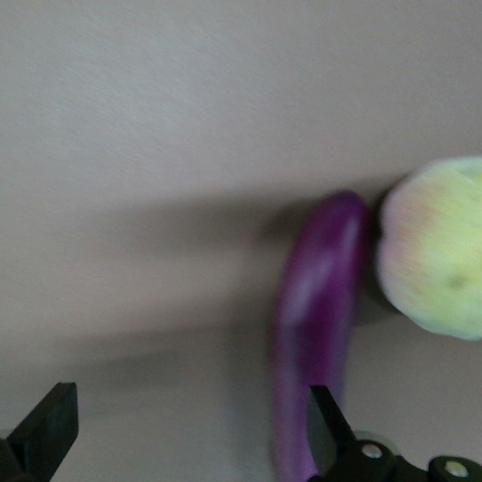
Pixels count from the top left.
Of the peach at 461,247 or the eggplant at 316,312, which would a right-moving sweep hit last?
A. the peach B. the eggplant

A

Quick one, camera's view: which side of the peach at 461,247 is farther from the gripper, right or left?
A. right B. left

A

